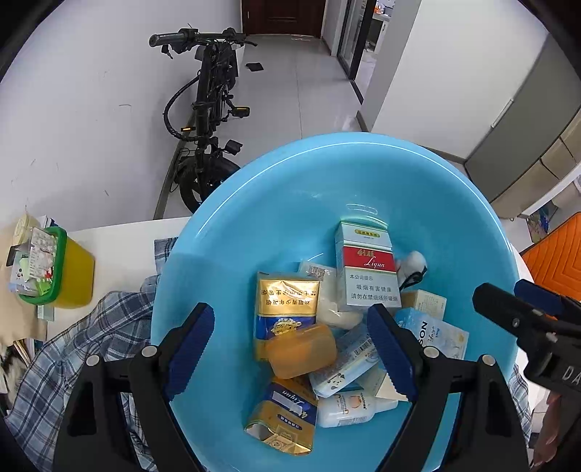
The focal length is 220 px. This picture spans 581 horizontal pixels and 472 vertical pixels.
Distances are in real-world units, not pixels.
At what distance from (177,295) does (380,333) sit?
10.9cm

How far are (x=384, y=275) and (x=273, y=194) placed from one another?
0.392ft

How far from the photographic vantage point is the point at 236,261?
0.16 m

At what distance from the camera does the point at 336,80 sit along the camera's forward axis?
1636 millimetres

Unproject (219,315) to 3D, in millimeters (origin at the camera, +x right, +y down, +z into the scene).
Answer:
(-52, 52, 153)

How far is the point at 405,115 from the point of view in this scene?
1130 millimetres

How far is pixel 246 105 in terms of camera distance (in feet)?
4.45

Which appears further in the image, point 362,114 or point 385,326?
point 362,114

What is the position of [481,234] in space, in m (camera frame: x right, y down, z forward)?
(0.169, -0.009, 0.143)

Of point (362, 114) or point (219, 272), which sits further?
point (362, 114)

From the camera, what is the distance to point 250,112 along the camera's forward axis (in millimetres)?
1321

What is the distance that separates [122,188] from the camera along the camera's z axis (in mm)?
689

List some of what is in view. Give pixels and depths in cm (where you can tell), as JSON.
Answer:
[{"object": "translucent orange case", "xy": [301, 350], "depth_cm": 16.9}, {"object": "gold-and-blue pack", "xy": [285, 303], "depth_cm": 17.6}, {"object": "basin", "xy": [254, 203], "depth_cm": 13.9}, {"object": "black bicycle", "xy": [207, 120], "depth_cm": 66.8}, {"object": "white bottle", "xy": [345, 410], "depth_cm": 16.1}, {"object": "plaid cloth", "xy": [84, 345]}]

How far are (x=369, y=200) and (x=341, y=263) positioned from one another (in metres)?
0.06

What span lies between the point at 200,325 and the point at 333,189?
0.14 meters

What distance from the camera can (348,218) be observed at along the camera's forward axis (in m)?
0.20

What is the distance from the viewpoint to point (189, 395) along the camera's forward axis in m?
0.10

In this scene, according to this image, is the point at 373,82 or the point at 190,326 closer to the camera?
the point at 190,326
